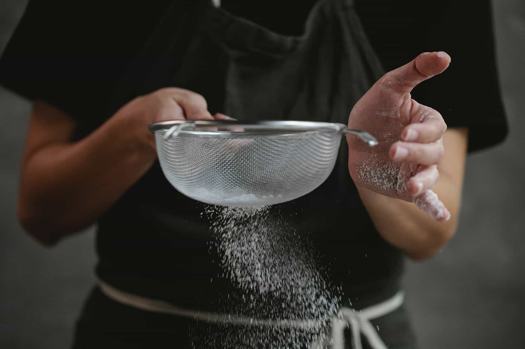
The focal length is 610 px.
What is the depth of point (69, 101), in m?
0.993
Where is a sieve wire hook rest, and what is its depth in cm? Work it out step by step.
Pixel: (361, 136)
Edges: (343, 129), (378, 142)
Size in the image = √((378 − 343)² + (142 − 129)²) = 37 px
True size ≈ 3.6 cm
Distance from the camera = focal length × true size ÷ size in the image = 610 × 3.6 ÷ 37 = 59.4 cm
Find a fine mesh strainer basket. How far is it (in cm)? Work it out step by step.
Pixel: (249, 158)
Edges: (159, 159), (376, 142)
Size in the image = √((376 − 159)² + (159 − 142)²) = 218 px
True size ≈ 24.5 cm
Distance from the camera = focal length × true size ÷ size in the image = 610 × 24.5 ÷ 218 = 68.6 cm
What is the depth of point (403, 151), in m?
0.541
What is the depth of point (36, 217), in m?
1.018
